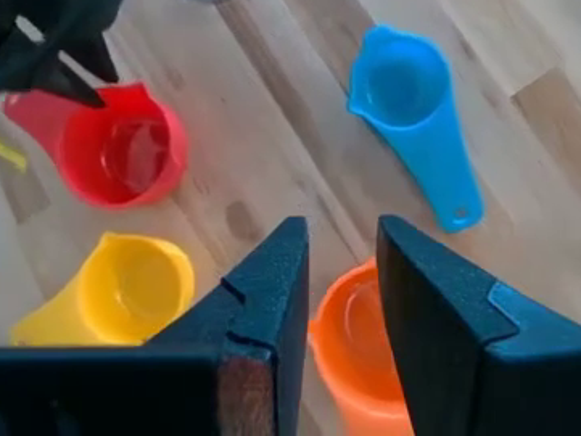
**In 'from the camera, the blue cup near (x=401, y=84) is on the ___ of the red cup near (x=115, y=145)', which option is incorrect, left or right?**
left

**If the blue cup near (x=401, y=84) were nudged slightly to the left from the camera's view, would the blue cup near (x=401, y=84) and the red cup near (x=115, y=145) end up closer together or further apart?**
closer together

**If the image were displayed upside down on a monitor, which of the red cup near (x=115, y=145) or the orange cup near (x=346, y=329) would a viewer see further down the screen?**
the red cup

